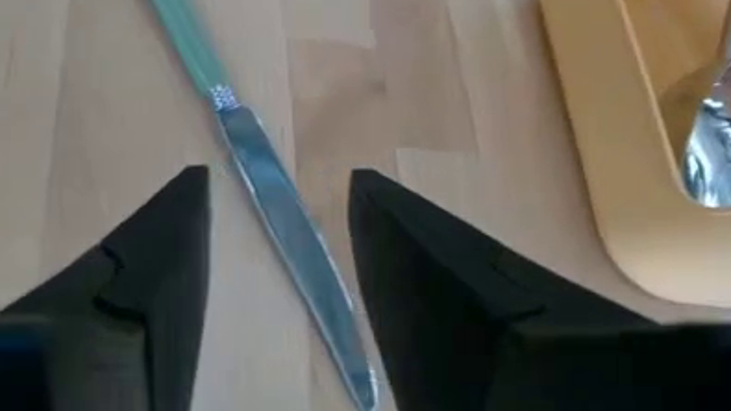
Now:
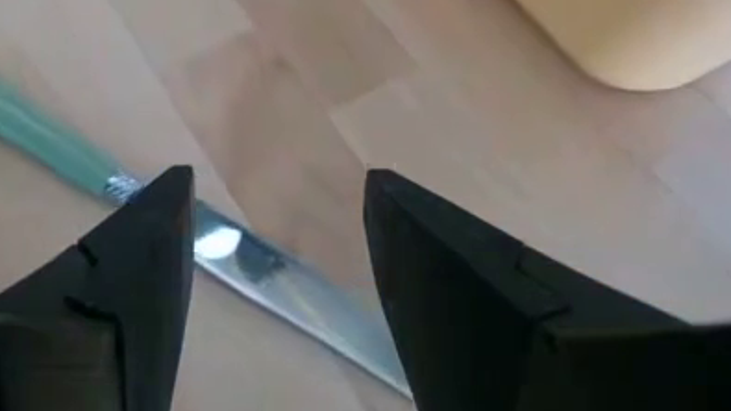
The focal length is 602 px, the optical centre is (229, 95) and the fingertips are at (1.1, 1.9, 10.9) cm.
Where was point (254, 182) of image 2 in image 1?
[316, 160]
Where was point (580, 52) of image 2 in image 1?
[604, 223]
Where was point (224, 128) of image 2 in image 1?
[316, 108]
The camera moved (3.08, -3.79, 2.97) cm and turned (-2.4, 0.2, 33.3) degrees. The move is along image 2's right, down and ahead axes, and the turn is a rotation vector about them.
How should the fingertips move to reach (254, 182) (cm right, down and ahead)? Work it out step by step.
Match in image 1: (316, 160)
Lens distortion: small
Corrected for the turn = (316, 160) rotated by (2.4, -0.2, -33.3) degrees = (328, 78)
Disparity in y = 78 - 182 = -104 px
Pixels from centre = 78 - 95 = -17 px
Depth = (focal length · move down - pixels from centre · move ahead) / disparity = (602 · (-3.79) - (-17) · 2.97) / (-104) = (-2281.58 - (-50.49)) / (-104) = -2231.09 / (-104) = 21.5 cm
Right of the camera = (x - centre x) · depth / focal length = (254 - 229) · 21.5 / 602 = 0.9 cm
Down from the camera = (y - centre y) · depth / focal length = (182 - 95) · 21.5 / 602 = 3.1 cm
Offset = (right, down, depth) - fingertips = (0.9, 3.1, 21.5) - (1.1, 1.9, 10.9) = (-0.2, 1.2, 10.6) cm
Between the fingers? no
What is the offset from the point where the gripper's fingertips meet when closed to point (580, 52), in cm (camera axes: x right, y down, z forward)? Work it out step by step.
Match in image 1: (604, 223)
Lens distortion: small
Corrected for the turn = (604, 223) rotated by (2.4, -0.2, -33.3) degrees = (603, -27)
Disparity in y = -27 - 52 = -79 px
Pixels from centre = -27 - 95 = -122 px
Depth = (focal length · move down - pixels from centre · move ahead) / disparity = (602 · (-3.79) - (-122) · 2.97) / (-79) = (-2281.58 - (-362.34)) / (-79) = -1919.24 / (-79) = 24.3 cm
Right of the camera = (x - centre x) · depth / focal length = (580 - 229) · 24.3 / 602 = 14.2 cm
Down from the camera = (y - centre y) · depth / focal length = (52 - 95) · 24.3 / 602 = -1.7 cm
Offset = (right, down, depth) - fingertips = (14.2, -1.7, 24.3) - (1.1, 1.9, 10.9) = (13.1, -3.6, 13.4) cm
Between the fingers? no
